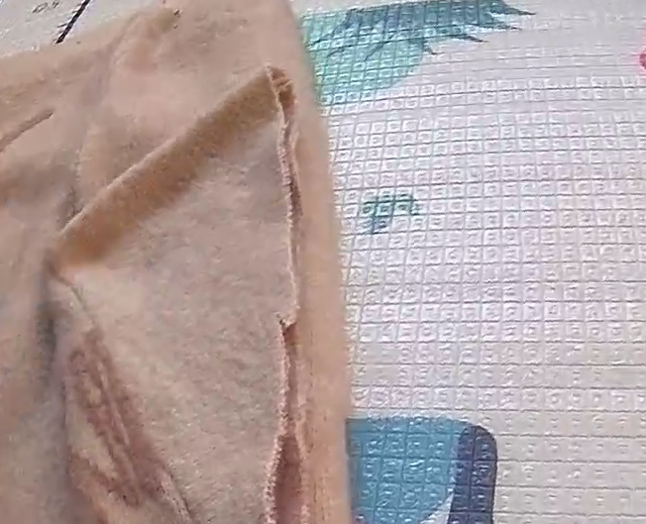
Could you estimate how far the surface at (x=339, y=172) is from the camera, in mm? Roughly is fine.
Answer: 329 millimetres
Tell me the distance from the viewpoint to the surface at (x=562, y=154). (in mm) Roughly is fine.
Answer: 304 millimetres
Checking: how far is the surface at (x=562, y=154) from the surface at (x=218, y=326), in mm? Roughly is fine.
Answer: 164 millimetres
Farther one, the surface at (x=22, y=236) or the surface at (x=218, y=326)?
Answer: the surface at (x=22, y=236)
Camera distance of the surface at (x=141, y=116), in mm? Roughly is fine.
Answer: 354 millimetres
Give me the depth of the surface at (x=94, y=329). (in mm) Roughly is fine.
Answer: 265 millimetres
